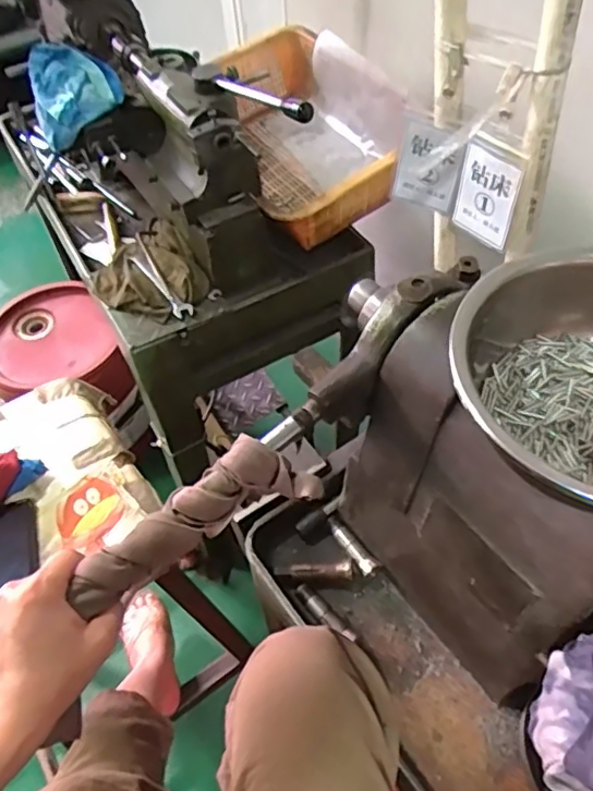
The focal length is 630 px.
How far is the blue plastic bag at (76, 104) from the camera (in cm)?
80.3
